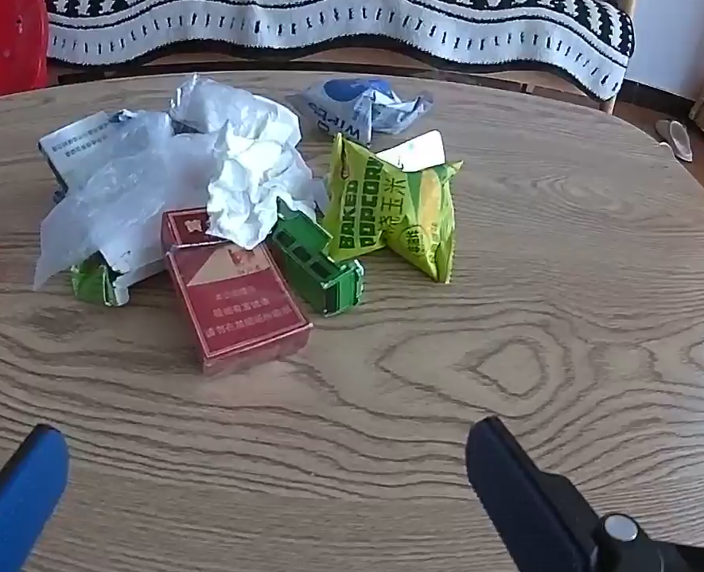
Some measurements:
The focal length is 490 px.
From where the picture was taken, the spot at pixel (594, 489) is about 207 millimetres away.
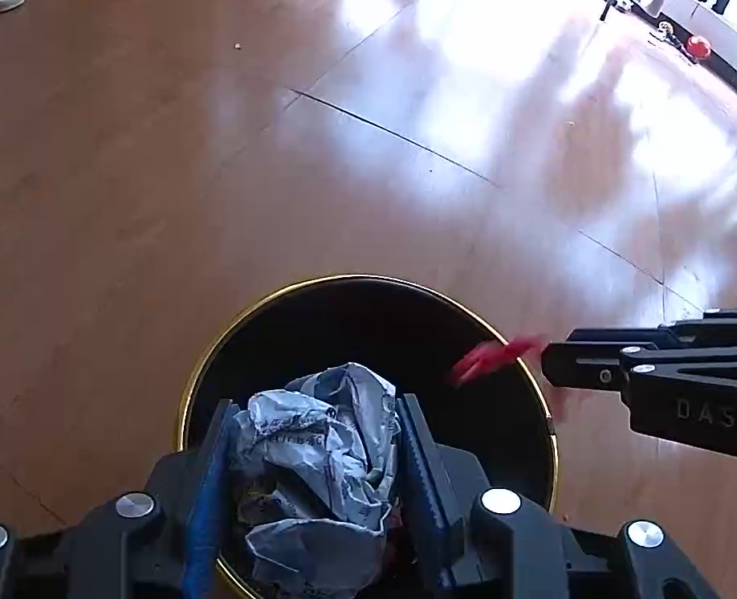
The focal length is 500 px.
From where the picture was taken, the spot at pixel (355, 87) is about 954 millimetres away.
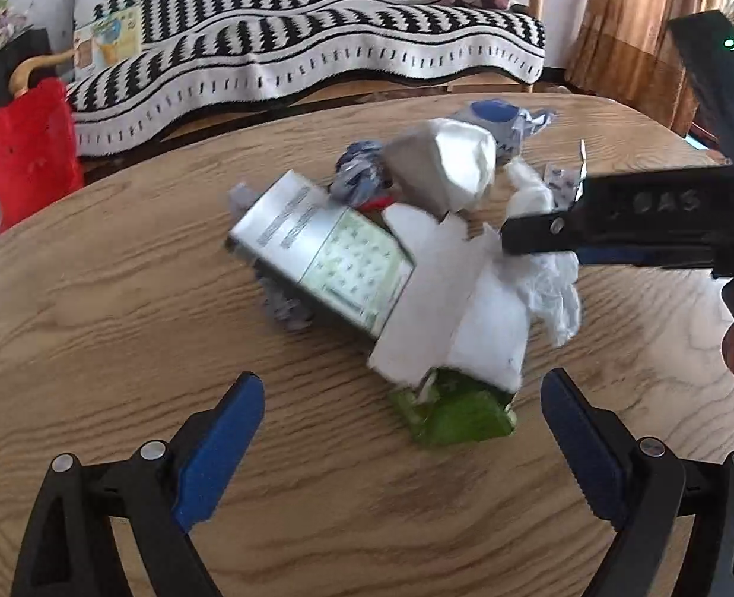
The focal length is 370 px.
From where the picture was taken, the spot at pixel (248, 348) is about 186 millimetres away.
